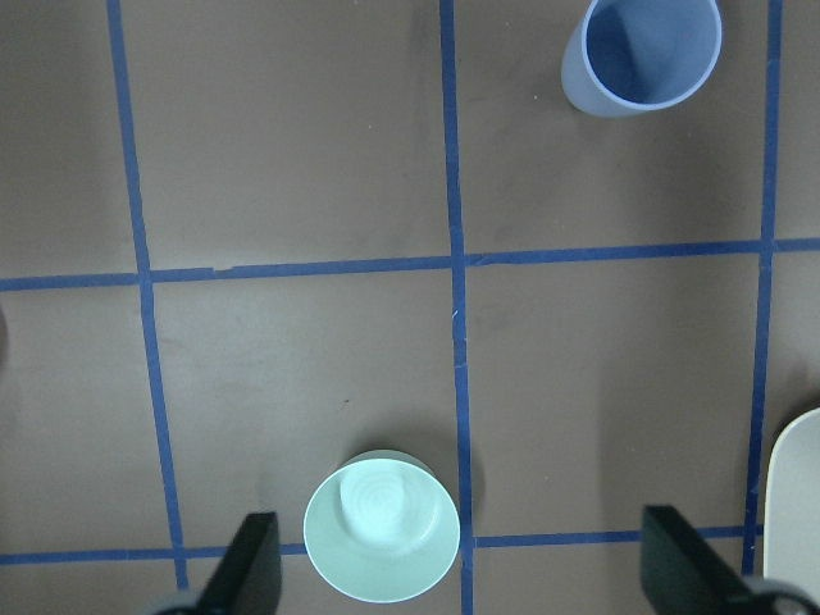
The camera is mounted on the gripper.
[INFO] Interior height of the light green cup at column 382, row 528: 4 centimetres
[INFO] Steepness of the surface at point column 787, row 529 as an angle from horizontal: 4 degrees
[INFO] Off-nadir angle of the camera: 10 degrees
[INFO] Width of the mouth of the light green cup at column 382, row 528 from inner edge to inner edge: 11 centimetres
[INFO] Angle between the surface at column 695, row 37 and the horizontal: 84 degrees
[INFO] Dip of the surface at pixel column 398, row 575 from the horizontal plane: 73 degrees
